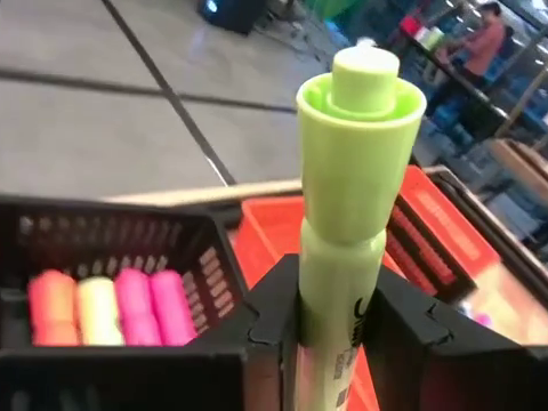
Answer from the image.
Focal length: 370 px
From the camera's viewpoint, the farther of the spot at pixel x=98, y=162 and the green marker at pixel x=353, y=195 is the spot at pixel x=98, y=162.
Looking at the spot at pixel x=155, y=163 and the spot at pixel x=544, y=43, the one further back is the spot at pixel x=544, y=43.
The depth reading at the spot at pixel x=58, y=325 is 0.16 m.
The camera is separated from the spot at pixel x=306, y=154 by 0.05 m.
